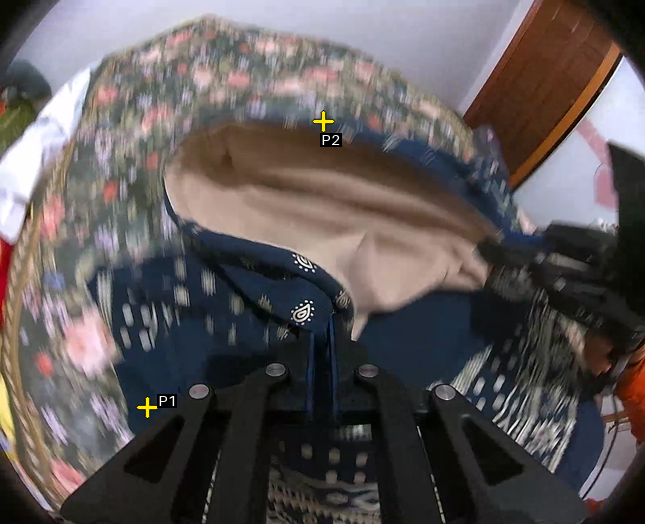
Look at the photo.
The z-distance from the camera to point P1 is 0.134 m.
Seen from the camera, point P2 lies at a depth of 0.119 m.
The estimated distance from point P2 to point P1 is 0.238 m.
